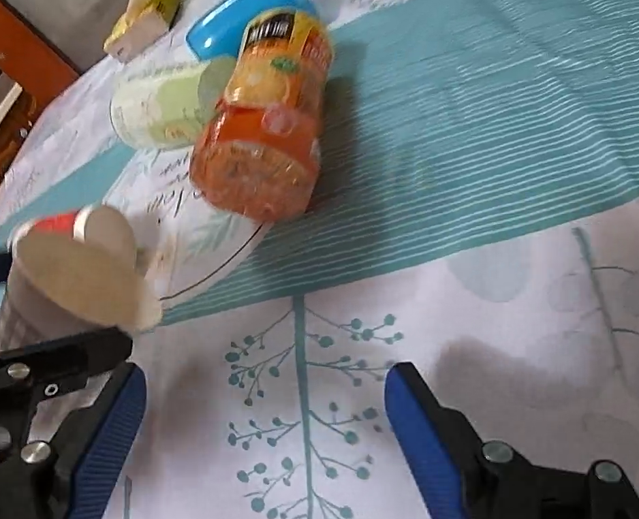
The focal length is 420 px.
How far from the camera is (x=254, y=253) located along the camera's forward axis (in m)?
0.22

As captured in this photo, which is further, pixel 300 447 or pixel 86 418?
pixel 300 447

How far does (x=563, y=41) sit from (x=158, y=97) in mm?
265

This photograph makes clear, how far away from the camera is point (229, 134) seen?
0.581 ft

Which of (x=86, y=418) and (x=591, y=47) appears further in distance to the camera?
(x=591, y=47)

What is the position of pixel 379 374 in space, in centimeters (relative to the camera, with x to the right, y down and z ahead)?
(2.4, 4.4, 15.7)

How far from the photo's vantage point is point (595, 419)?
0.367 feet

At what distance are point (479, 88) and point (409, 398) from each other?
0.575 ft

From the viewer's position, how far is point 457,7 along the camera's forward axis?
248 millimetres

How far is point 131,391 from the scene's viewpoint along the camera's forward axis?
103 millimetres

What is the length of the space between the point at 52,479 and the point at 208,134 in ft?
0.53

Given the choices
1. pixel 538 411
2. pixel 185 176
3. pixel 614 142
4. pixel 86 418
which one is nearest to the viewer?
pixel 86 418

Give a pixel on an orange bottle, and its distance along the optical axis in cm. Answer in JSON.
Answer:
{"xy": [264, 123], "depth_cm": 17.6}

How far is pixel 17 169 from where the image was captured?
58.0cm

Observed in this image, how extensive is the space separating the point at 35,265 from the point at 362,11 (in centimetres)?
30.2

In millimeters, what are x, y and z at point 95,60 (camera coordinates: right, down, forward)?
(-442, -407, 685)

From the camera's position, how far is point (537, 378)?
5.10 inches

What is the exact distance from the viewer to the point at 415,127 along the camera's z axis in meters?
0.21

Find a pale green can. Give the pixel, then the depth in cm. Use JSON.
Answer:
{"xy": [162, 106], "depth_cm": 25.5}

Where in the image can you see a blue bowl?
(247, 14)
